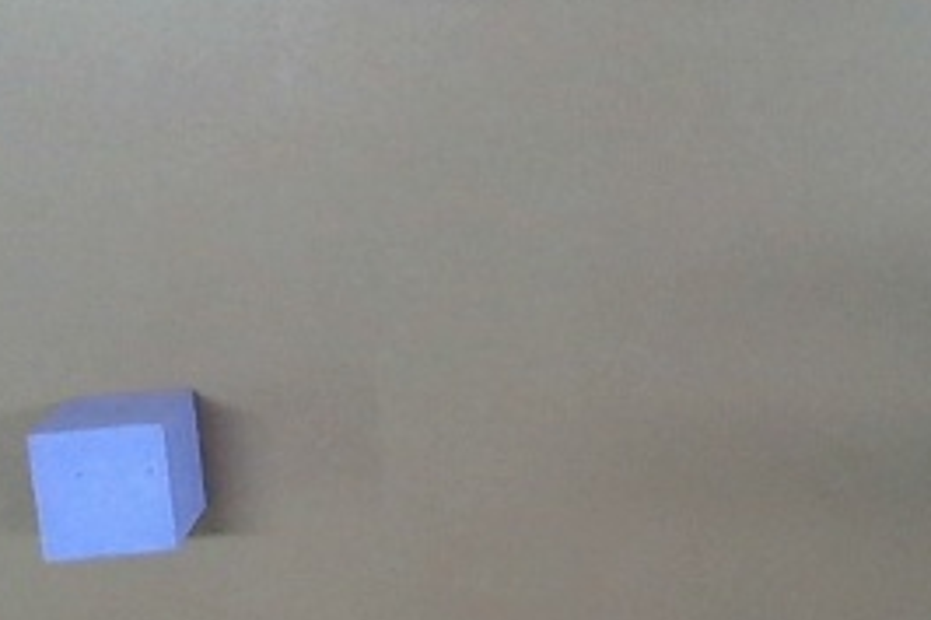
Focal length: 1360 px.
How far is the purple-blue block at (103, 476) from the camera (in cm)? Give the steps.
Physical size ~ 7.6 cm
Edge pixels: (31, 482), (202, 468)
Size in pixels = sqrt((202 - 31)**2 + (482 - 468)**2) = 172 px
Distance from the camera = focal length * physical size / size in pixels = 1360 * 7.6 / 172 = 60.1 cm
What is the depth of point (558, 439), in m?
0.645
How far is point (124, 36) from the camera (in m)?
0.622
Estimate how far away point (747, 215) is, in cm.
62.5
